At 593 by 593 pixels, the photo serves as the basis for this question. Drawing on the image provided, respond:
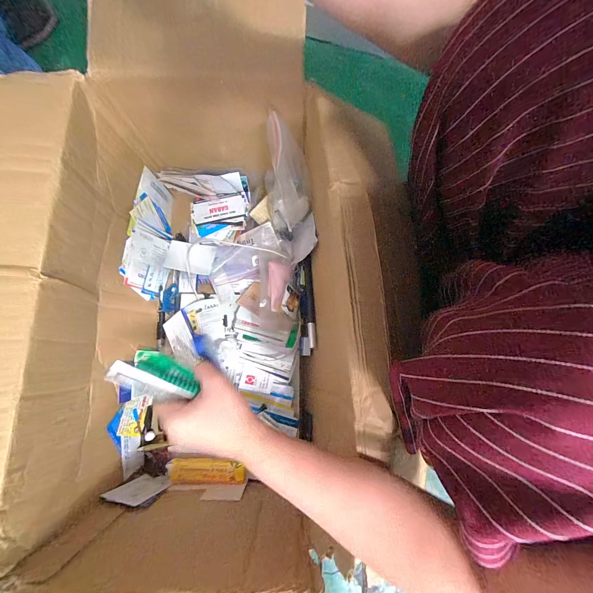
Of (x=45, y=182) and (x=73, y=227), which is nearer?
(x=45, y=182)

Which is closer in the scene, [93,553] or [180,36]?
[93,553]

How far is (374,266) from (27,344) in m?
0.34

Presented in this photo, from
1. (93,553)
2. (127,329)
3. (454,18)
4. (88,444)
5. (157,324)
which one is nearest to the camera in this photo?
(454,18)

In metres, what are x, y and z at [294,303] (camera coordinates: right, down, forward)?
(-0.003, 0.011, 0.469)

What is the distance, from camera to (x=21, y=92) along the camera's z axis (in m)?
0.31

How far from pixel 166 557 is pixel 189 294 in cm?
34.9

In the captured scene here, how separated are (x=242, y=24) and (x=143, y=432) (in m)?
0.56

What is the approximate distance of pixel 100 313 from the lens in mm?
390

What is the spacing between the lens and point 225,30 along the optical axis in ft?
1.01

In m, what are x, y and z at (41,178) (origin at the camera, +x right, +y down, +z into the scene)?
(-0.262, -0.121, 0.294)

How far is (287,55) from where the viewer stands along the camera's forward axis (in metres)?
0.32

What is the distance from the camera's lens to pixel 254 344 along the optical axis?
18.27 inches

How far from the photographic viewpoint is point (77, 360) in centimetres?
34.0

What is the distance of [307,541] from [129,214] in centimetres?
48.4

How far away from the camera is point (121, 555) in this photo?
274mm

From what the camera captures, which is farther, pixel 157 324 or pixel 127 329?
pixel 157 324

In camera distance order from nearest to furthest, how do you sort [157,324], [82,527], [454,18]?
[454,18] → [82,527] → [157,324]

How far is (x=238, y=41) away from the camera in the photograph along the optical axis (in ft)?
1.03

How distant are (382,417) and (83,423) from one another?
1.166ft

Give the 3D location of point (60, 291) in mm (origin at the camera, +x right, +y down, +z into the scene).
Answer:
(-257, -5, 310)

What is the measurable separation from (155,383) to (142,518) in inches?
8.01

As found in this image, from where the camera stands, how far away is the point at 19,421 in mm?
260
